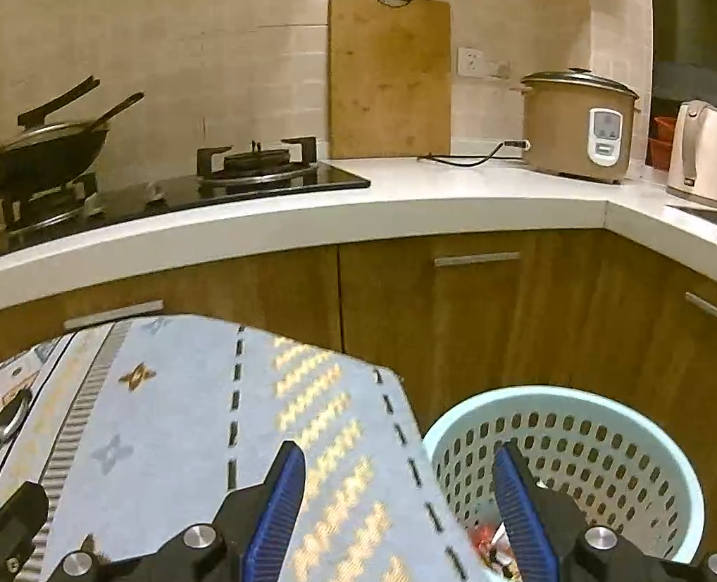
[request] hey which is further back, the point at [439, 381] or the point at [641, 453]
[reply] point at [439, 381]
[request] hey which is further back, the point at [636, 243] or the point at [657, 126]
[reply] point at [657, 126]
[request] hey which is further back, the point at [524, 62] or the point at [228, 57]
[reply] point at [524, 62]
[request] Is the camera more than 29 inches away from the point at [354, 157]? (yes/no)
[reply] yes
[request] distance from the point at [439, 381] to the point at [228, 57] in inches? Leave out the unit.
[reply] 34.0
